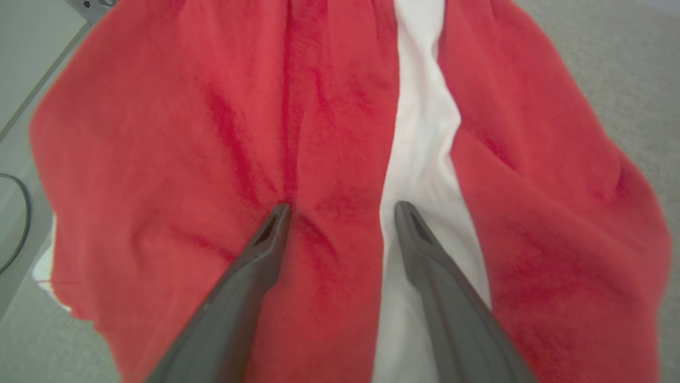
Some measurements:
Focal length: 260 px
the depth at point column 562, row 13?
0.124 meters

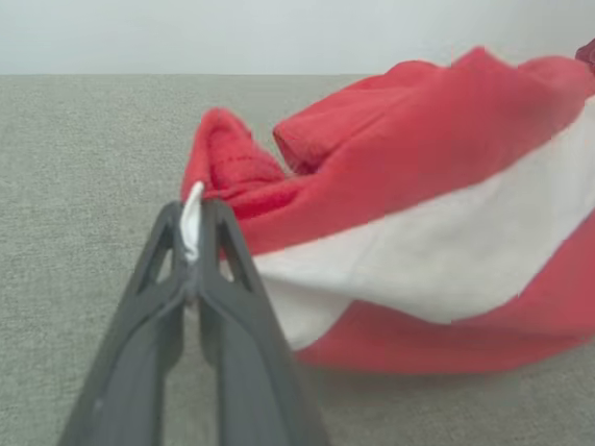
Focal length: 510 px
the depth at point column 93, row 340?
0.181 meters

